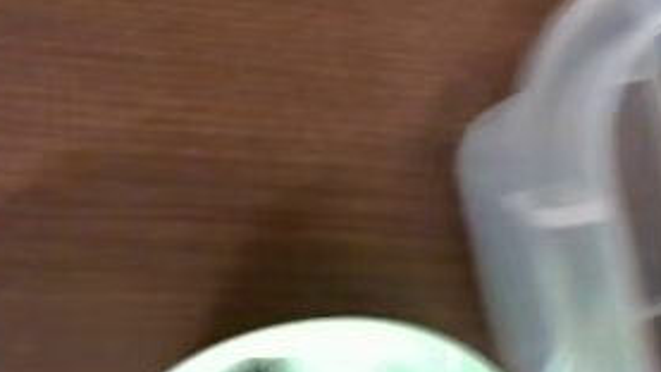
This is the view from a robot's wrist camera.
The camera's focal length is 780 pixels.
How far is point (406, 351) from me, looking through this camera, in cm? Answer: approximately 22.6 cm
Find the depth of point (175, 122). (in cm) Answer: approximately 22.7 cm
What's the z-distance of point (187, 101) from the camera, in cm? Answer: approximately 22.7 cm
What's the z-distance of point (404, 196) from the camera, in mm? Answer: approximately 232 mm
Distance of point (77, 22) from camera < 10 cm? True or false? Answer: false
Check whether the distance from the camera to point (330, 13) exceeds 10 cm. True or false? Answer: true
